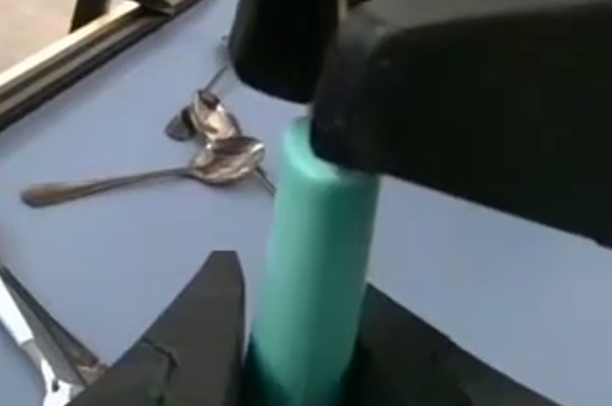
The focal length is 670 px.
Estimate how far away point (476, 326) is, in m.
0.448
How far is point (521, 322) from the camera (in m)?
0.464
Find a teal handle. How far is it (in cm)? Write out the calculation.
Pixel: (312, 295)
Endpoints: (254, 323), (354, 340)
Size in pixels = sqrt((354 - 254)**2 + (340 - 323)**2) = 101 px
Real size ~ 1.1 cm
Depth = focal length * real size / size in pixels = 670 * 1.1 / 101 = 7.3 cm
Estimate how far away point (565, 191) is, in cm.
6.0
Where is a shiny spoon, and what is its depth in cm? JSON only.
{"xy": [229, 158], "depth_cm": 47.8}
